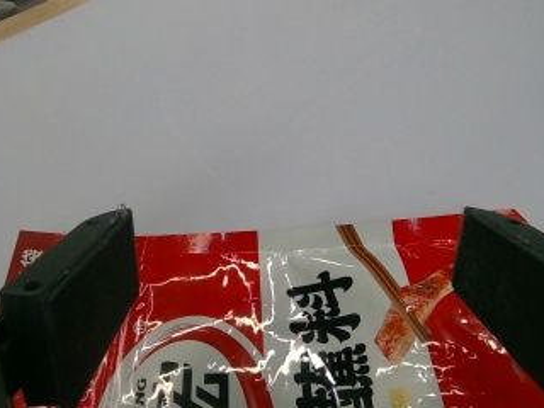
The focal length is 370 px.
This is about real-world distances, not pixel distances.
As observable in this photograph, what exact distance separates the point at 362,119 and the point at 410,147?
32 mm

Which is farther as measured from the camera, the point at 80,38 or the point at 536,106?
the point at 80,38

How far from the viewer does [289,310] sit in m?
0.147

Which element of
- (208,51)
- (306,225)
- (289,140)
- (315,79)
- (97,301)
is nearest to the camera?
(97,301)

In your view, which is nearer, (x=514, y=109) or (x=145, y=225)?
(x=145, y=225)

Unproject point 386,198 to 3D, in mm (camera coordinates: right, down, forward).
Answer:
(56, -3, 185)

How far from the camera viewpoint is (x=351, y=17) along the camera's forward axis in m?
0.286

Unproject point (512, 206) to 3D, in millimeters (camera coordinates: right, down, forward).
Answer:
(113, 1, 179)

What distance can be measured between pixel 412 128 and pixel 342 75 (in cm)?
6.2

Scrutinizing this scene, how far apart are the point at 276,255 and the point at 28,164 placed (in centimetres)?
16.2

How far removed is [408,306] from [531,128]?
0.142m

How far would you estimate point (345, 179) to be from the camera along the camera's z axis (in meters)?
0.193

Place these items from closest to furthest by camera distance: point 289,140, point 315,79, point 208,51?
point 289,140, point 315,79, point 208,51

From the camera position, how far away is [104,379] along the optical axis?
0.429ft

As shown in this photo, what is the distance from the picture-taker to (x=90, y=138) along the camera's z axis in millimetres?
221

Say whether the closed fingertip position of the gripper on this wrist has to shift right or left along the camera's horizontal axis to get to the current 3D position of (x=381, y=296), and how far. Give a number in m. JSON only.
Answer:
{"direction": "right", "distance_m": 0.036}

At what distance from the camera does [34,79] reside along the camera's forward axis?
0.855 feet

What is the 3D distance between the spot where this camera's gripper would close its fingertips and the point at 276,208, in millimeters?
71

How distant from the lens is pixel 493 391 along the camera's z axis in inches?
4.58

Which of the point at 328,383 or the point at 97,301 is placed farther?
the point at 328,383

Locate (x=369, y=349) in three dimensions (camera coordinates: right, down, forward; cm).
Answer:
(3.5, 5.2, 13.3)

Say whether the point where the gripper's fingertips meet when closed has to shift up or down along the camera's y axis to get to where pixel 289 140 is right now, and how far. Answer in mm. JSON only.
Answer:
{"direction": "up", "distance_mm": 43}

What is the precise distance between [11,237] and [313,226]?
152mm

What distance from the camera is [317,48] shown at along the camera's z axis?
26.4 cm

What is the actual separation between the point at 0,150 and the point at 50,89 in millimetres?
60

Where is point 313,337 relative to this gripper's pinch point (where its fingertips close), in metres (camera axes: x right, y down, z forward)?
(0.011, 0.044, 0.028)

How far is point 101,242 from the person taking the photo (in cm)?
7.8
